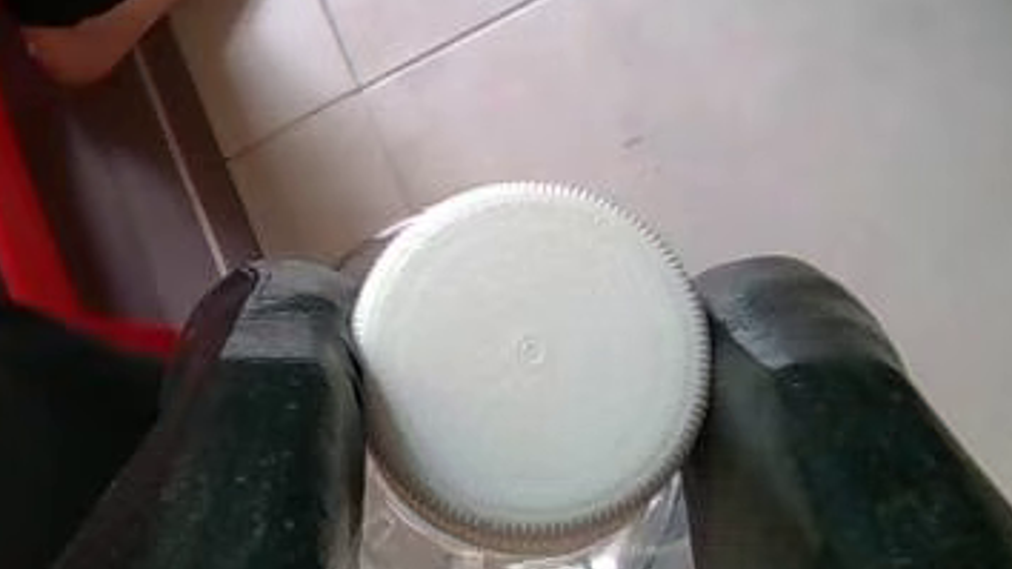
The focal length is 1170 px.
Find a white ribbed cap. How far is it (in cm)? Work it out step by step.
Position in the image: (530, 321)
Edges: (524, 183), (540, 543)
Size in the image = sqrt((540 - 524)**2 + (543 - 183)**2) = 360 px
True size ~ 2.7 cm
Distance from the camera = focal length * true size / size in the image = 1170 * 2.7 / 360 = 8.8 cm
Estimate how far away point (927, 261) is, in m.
0.631
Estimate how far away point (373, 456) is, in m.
0.088
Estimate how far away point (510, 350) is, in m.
0.087
